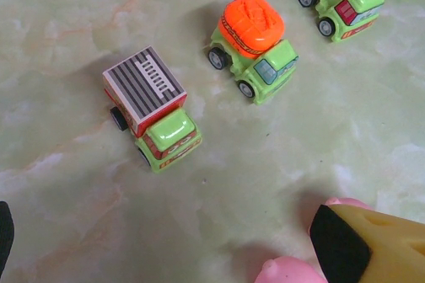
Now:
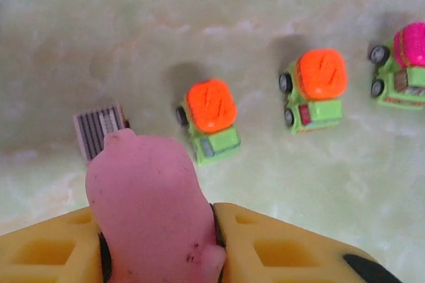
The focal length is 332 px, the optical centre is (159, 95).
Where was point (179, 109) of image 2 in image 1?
[211, 50]
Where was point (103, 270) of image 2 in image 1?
on the gripper
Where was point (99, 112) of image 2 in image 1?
[133, 58]
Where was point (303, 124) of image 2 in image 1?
[348, 23]
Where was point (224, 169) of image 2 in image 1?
[284, 103]
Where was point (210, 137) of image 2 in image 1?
[266, 55]
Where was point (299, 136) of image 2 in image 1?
[344, 43]
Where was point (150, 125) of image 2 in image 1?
[185, 82]
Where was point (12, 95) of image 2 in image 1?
[8, 97]
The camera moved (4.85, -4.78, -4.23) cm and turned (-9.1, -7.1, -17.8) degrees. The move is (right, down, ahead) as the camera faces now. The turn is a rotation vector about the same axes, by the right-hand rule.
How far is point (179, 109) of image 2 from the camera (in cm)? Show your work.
Same point in image 1: (211, 50)
Lens distortion: small
With the camera's turn undone = (211, 50) rotated by (9.1, 7.1, 17.8) degrees = (277, 19)
Shift in x = 277 - 179 = 98 px
Pixels from centre = 277 - 159 = 118 px
Depth = (focal length × move right - pixels from centre × move ahead) / shift = (332 × 4.85 - 118 × (-4.23)) / 98 = (1610.2 - (-499.14)) / 98 = 2109.34 / 98 = 21.5 cm
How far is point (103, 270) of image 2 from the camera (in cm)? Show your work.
Same point in image 1: it moves with the camera, so can't triangulate
Estimated depth ≈ 7.1 cm
